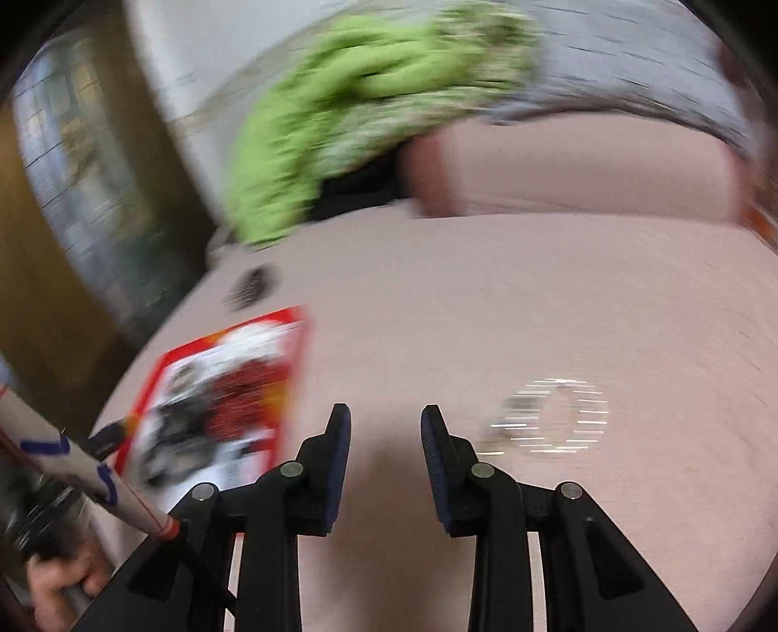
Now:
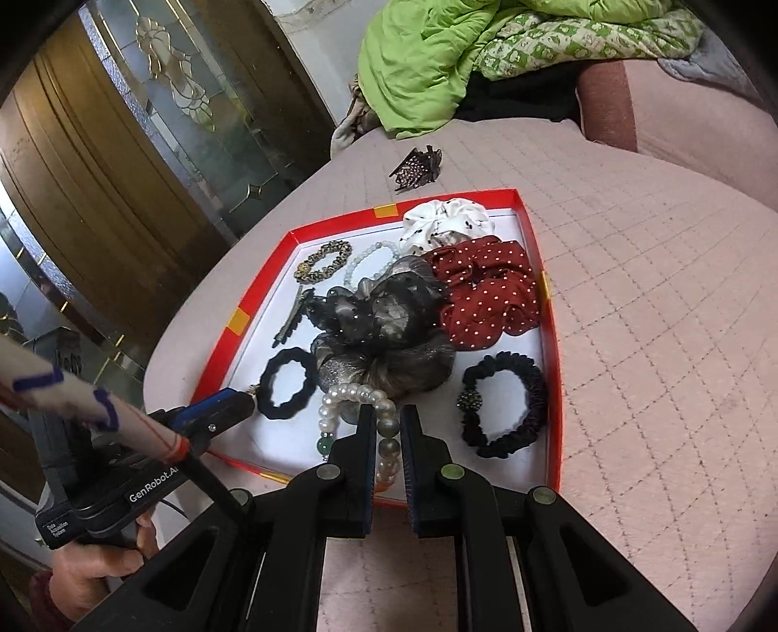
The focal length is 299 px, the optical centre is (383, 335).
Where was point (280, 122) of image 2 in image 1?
[177, 228]
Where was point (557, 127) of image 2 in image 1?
[386, 211]
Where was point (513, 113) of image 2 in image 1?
[350, 206]
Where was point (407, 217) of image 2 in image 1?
[226, 341]
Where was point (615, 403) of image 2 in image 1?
hidden
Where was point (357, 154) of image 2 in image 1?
[228, 265]
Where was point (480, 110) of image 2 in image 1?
[324, 209]
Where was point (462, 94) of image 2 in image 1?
[308, 197]
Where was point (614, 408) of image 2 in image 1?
hidden
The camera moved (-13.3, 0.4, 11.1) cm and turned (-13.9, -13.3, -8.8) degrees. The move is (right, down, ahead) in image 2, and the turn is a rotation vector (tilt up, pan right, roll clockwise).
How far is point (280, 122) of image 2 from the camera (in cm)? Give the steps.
Match in image 1: (177, 228)
Lens distortion: too large to triangulate
Estimated depth: about 77.4 cm
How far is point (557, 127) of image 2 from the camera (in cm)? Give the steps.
Match in image 1: (386, 211)
Lens distortion: too large to triangulate
Estimated depth: about 36.8 cm
